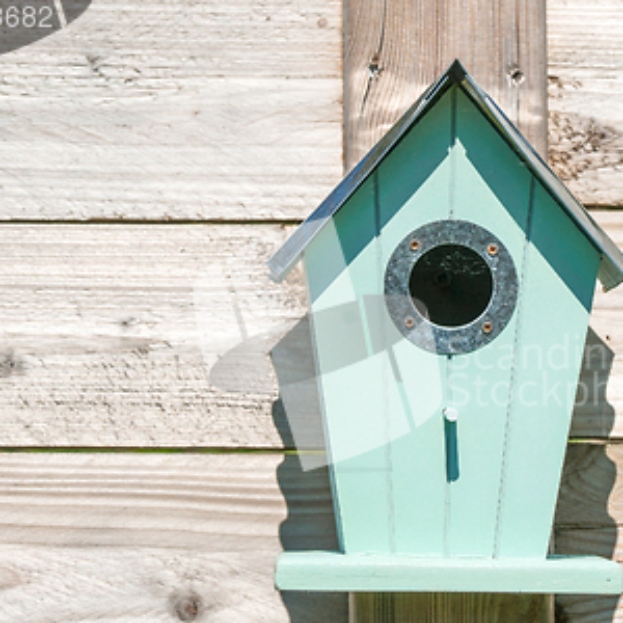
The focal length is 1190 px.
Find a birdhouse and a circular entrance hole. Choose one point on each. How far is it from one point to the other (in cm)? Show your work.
Birdhouse: pixel (449, 358), depth ~ 54.5 cm
Circular entrance hole: pixel (451, 285), depth ~ 55.5 cm
Gap in the image plane ~ 3.4 cm
Depth gap = 55.5 - 54.5 = 1.0 cm
Total distance = sqrt(gap in the image plane**2 + depth gap**2) = sqrt(3.4**2 + 1.0**2) = 3.5 cm
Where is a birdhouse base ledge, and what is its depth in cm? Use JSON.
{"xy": [445, 574], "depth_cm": 51.8}
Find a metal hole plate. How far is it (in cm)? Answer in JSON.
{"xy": [414, 312], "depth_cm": 54.3}
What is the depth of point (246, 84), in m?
0.662
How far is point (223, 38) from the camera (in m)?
0.662
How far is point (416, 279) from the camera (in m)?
0.550
